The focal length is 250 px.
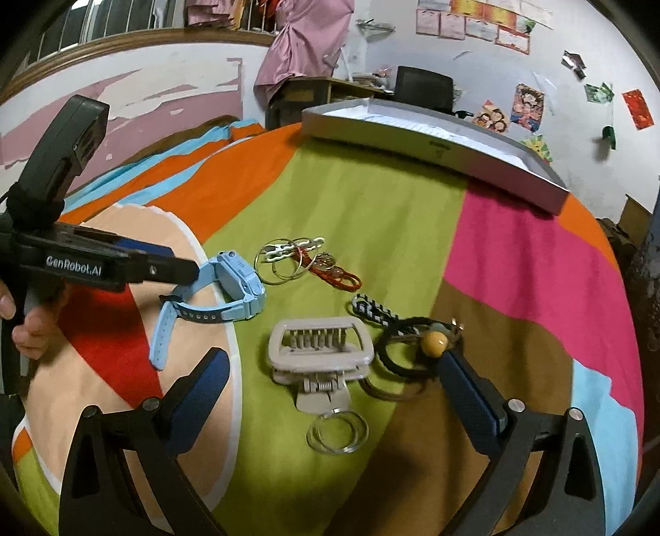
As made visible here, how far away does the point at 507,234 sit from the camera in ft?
0.67

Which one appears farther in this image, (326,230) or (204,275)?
(326,230)

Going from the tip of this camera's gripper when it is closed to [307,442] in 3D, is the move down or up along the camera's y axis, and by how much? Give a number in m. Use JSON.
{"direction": "down", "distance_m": 0.058}

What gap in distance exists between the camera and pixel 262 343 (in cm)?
17.1

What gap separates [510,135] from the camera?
1379 millimetres

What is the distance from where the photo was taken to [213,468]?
96mm

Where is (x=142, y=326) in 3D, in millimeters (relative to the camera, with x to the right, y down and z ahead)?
(-148, 38, 154)

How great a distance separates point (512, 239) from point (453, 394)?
189mm

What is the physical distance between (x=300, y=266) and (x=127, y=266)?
150 mm

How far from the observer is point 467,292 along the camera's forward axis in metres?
0.19

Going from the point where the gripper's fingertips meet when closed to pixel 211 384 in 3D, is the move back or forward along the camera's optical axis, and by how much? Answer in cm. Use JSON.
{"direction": "back", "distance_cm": 4.0}

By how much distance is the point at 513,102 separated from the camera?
1202 millimetres

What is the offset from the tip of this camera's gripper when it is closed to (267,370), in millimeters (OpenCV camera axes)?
(-44, 24, 25)

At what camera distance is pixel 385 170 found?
0.880ft

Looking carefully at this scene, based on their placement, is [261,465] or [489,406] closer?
[489,406]

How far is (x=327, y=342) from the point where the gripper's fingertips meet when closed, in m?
0.03

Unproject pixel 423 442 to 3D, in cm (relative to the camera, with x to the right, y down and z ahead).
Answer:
(5.3, 9.6, 11.8)

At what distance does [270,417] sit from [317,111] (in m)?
0.38

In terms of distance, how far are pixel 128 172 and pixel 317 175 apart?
753mm

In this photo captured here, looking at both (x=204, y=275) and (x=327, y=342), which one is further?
(x=204, y=275)

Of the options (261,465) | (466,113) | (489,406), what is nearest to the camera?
(489,406)

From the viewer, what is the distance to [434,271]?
205 mm

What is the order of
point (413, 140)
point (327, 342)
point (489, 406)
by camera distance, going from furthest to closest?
point (413, 140) > point (327, 342) > point (489, 406)

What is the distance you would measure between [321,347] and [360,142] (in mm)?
237

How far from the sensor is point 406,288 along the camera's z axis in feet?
0.67

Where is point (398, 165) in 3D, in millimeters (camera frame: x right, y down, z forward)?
(77, -130, 267)

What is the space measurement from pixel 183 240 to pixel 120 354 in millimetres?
130
